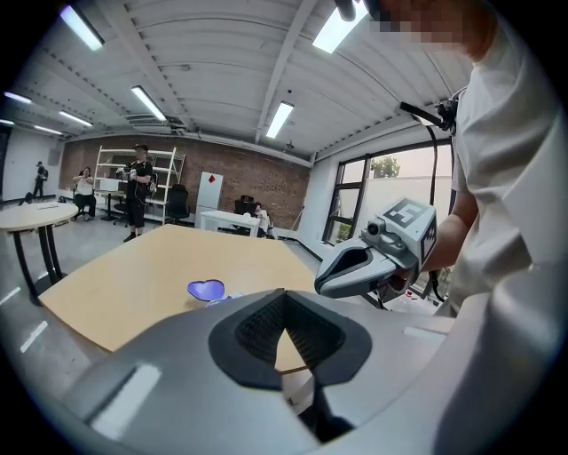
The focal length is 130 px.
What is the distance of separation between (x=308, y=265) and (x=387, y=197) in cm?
206.7

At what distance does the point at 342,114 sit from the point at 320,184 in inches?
76.93

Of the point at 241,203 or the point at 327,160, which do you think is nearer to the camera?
the point at 241,203

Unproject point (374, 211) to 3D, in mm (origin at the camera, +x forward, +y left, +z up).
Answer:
(2290, -1757, 286)

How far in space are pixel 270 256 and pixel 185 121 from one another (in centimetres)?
402.9

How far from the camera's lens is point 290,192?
4.251 m

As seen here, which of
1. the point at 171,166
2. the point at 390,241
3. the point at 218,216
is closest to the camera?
the point at 390,241

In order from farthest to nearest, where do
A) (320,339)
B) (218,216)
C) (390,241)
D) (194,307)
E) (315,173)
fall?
(315,173), (218,216), (194,307), (390,241), (320,339)

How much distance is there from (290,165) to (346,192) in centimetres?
197.8

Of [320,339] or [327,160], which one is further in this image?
[327,160]

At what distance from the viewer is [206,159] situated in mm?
3341

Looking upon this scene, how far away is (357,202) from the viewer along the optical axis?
262.4 centimetres

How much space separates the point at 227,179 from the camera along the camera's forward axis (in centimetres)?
364.8

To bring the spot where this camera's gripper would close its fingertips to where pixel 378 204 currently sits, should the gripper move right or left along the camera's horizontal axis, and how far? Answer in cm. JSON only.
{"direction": "right", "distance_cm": 179.6}

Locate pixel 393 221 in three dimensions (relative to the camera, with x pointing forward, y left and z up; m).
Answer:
(0.159, -0.157, 0.006)

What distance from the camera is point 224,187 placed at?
12.007 ft

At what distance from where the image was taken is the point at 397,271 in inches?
5.39

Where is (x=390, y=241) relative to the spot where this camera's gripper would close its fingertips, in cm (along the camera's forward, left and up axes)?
(4.2, -13.8, 3.3)

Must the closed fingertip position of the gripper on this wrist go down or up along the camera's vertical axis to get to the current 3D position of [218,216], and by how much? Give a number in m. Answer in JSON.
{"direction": "up", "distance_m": 0.189}

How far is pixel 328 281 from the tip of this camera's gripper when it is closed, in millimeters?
68

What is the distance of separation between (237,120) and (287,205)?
2807 mm

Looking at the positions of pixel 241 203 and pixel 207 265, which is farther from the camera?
pixel 241 203

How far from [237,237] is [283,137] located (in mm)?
3325

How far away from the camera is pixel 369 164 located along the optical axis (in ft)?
8.009

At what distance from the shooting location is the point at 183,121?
2335 mm

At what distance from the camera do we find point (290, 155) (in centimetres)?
364.1

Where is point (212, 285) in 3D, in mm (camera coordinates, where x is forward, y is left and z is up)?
(354, 210, -179)
